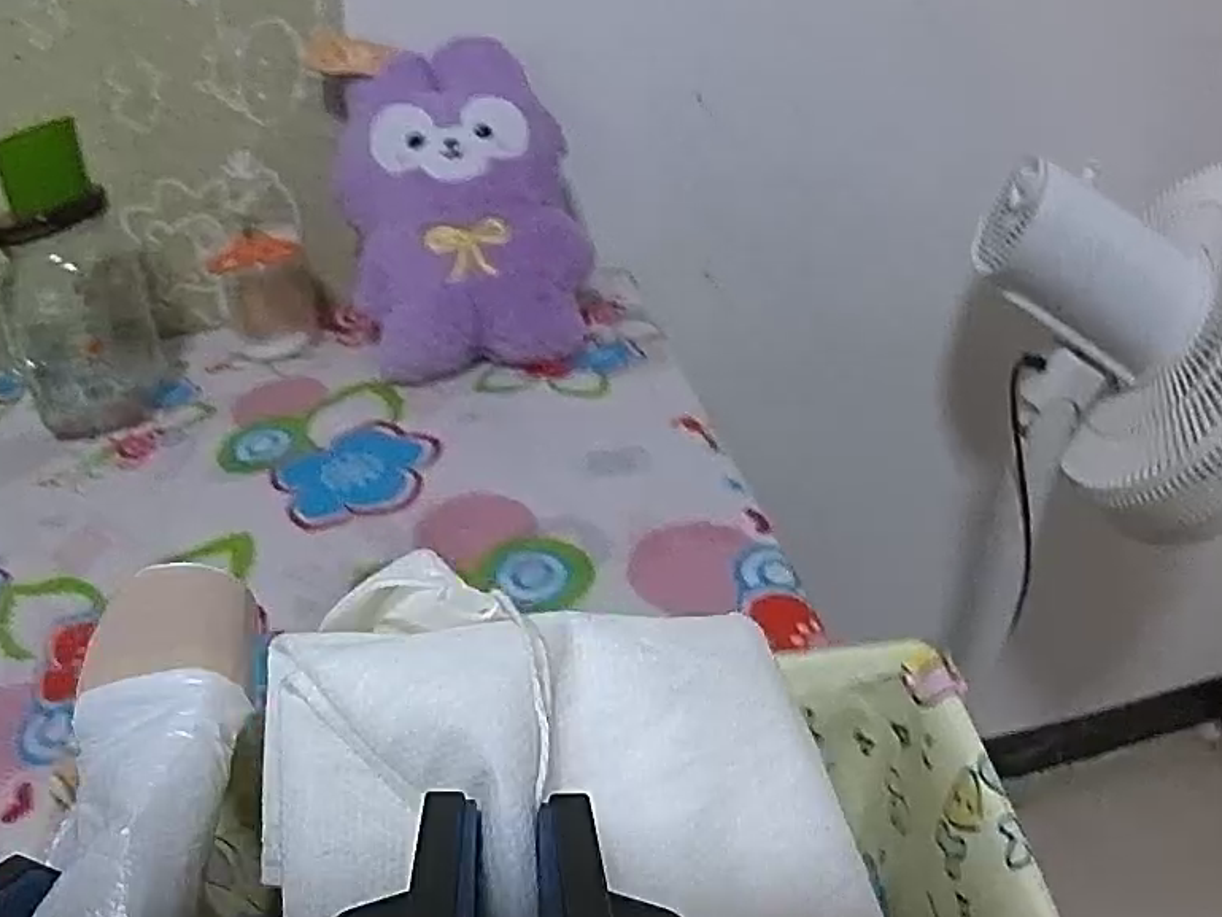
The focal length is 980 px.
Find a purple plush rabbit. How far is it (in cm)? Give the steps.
Position in the image: (475, 261)
Edges: (353, 221), (564, 191)
Size in pixels = √((564 − 353)² + (221 − 191)²) = 213 px
Physical size ≈ 12.2 cm
Distance from the camera = focal length × physical size / size in pixels = 980 × 12.2 / 213 = 56.1 cm
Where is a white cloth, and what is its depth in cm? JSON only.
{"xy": [669, 720], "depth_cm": 14.4}
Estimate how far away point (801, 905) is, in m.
0.129
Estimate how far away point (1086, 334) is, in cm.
54.3
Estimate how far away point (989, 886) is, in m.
0.156
